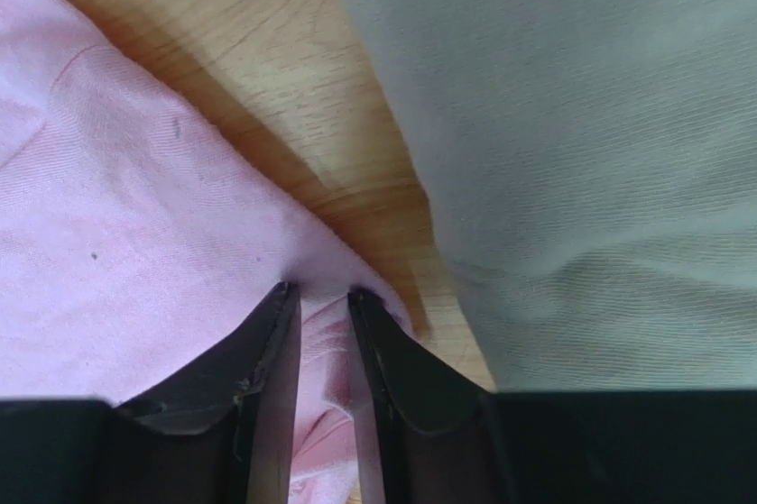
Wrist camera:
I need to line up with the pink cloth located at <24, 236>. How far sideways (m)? left 0.08 m
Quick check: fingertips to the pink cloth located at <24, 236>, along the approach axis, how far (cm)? 2 cm
